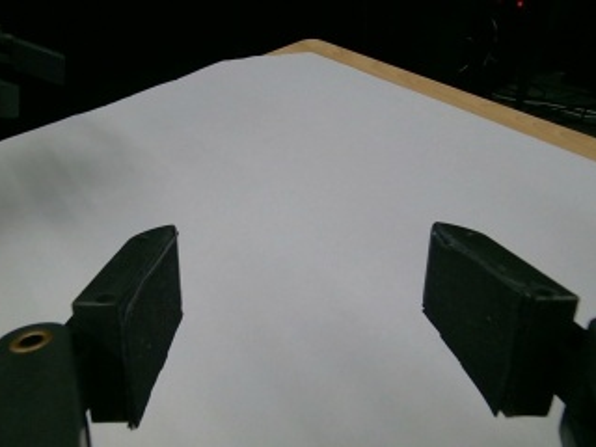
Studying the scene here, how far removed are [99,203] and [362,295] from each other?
0.24 meters

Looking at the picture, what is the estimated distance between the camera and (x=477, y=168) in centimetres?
37.6

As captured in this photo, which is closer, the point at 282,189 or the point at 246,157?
the point at 282,189

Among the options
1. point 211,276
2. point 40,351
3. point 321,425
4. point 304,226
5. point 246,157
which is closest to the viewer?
point 40,351

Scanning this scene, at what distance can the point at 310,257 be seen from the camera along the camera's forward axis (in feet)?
0.99

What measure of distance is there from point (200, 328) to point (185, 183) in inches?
6.24

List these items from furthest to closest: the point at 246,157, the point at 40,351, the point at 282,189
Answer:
1. the point at 246,157
2. the point at 282,189
3. the point at 40,351

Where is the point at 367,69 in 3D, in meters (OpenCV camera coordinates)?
(0.096, -0.215, 0.572)

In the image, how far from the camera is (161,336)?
83 millimetres

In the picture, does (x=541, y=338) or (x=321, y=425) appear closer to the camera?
(x=541, y=338)

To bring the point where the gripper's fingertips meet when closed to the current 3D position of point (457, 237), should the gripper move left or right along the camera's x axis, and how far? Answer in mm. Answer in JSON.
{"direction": "right", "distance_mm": 35}

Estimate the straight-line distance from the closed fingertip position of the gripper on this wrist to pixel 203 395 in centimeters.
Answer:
15.9

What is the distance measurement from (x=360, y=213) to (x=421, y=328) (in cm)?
11.1

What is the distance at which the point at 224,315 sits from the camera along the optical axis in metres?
0.27

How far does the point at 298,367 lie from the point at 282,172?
0.19m

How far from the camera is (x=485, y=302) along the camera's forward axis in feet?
0.26

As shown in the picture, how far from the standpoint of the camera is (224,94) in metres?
0.50

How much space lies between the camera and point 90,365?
6.7 centimetres

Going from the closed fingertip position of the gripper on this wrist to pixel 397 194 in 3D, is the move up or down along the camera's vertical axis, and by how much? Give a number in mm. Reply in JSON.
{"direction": "up", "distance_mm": 31}

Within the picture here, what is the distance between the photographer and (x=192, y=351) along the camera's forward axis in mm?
249

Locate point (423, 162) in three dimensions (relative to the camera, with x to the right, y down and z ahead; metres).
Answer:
(0.116, -0.056, 0.384)

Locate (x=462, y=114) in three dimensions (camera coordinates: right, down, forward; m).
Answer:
(0.175, -0.117, 0.444)

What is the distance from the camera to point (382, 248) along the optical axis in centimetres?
30.9

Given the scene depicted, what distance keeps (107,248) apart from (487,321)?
0.30 m

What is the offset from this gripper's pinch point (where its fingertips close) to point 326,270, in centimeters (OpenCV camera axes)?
(2.0, 2.8, 18.1)

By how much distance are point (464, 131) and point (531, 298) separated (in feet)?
1.28

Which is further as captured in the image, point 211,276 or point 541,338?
point 211,276
